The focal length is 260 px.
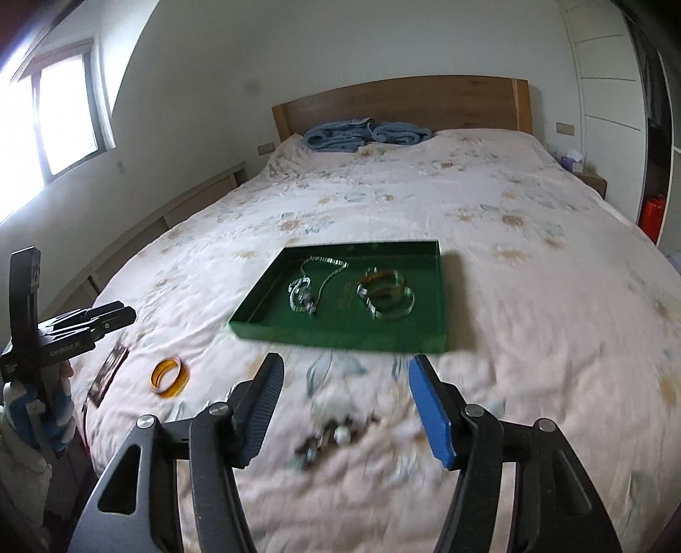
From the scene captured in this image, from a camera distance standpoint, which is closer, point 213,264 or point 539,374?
point 539,374

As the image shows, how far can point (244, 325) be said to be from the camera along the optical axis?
34.8cm

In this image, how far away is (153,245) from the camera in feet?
2.63

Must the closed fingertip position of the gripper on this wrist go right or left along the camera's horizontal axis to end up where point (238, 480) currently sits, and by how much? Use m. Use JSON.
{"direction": "left", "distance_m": 0.114}

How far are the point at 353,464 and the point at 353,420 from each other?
0.161ft

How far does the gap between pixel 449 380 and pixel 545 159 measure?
128.0cm

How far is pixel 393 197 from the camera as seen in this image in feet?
2.35

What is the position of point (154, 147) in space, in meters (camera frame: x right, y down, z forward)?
(-1.239, -0.919, 1.160)

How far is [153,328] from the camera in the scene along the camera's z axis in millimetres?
449

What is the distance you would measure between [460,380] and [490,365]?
4.2cm

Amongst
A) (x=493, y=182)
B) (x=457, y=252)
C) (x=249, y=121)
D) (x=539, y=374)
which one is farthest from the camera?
(x=249, y=121)

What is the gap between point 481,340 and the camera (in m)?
0.28

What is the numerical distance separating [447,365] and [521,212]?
48.8 centimetres

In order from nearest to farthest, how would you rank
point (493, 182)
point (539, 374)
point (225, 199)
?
1. point (539, 374)
2. point (493, 182)
3. point (225, 199)

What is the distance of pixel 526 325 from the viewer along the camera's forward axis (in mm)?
280

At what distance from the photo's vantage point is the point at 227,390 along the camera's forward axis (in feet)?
0.99

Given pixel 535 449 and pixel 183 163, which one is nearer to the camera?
pixel 535 449

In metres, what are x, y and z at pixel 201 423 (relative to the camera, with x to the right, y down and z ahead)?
(-0.045, 0.042, 0.065)

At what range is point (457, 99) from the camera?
125.7 centimetres

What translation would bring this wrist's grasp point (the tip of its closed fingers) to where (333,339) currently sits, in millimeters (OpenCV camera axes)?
(-17, 23, 185)

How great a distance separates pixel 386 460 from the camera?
205 mm

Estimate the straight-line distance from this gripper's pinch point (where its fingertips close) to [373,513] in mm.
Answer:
165

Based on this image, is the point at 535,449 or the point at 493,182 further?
the point at 493,182

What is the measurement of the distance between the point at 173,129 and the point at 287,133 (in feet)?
2.88

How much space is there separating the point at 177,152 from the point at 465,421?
6.631 feet

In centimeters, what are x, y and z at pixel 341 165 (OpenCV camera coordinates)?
(-2.7, -64.7, 125.9)

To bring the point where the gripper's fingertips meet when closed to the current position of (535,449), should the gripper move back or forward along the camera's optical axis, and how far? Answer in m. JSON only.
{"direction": "back", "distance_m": 0.076}
